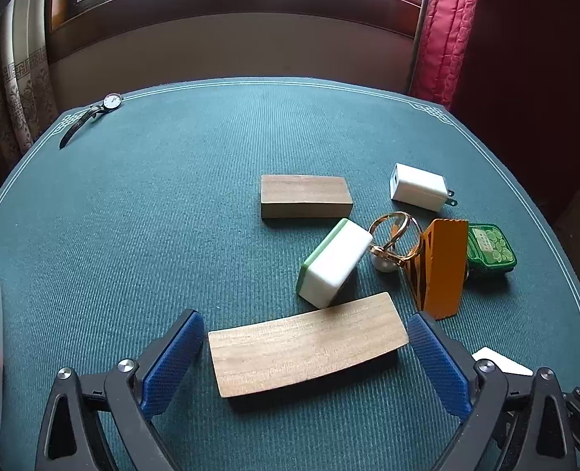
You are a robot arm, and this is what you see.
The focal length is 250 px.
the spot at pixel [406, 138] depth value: 10.3 in
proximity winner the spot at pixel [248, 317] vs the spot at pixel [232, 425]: the spot at pixel [232, 425]
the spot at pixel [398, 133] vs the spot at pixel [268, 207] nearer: the spot at pixel [268, 207]
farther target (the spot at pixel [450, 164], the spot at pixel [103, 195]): the spot at pixel [450, 164]
